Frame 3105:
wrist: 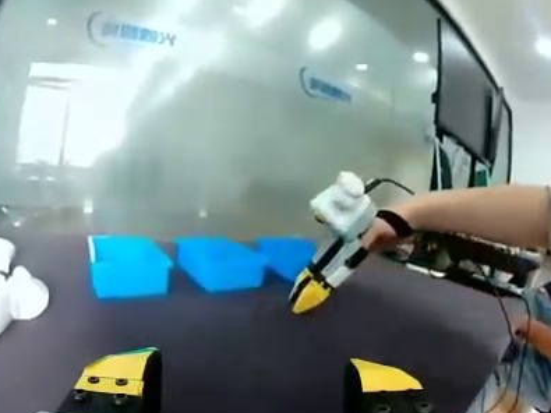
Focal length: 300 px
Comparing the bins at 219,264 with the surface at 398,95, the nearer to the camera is the bins at 219,264.
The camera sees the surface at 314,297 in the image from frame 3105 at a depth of 15.2 inches.
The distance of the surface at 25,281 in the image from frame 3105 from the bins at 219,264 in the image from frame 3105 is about 11.1 inches.
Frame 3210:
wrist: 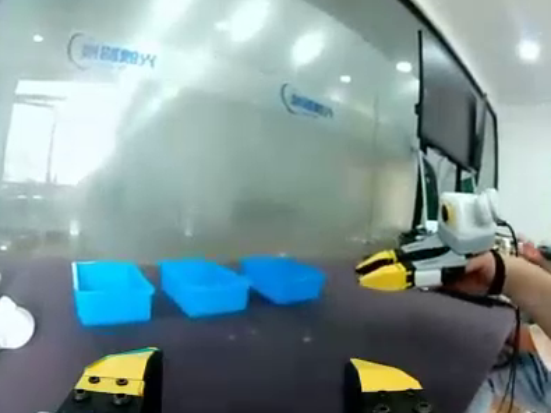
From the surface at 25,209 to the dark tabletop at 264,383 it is 24.9 inches.
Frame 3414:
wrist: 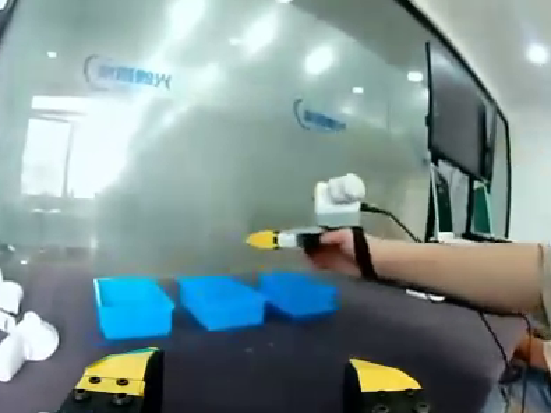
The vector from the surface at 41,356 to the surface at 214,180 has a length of 24.2 inches.
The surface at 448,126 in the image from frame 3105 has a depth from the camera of 29.4 inches.
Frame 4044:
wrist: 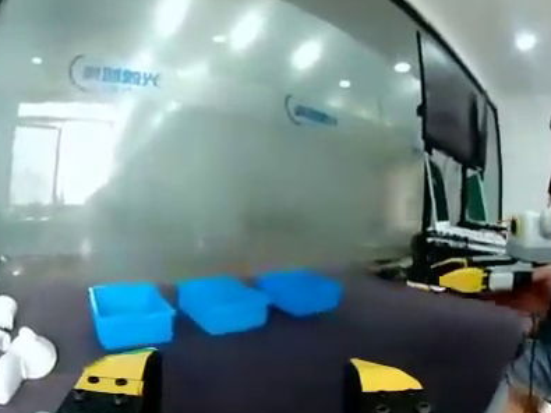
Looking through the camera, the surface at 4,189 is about 18.1 inches away.
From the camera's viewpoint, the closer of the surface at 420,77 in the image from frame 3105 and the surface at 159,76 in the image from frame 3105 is the surface at 159,76 in the image from frame 3105.
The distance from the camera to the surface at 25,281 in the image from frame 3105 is 9.7 inches.
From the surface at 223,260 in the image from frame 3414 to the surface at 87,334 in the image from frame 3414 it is 19.5 inches.
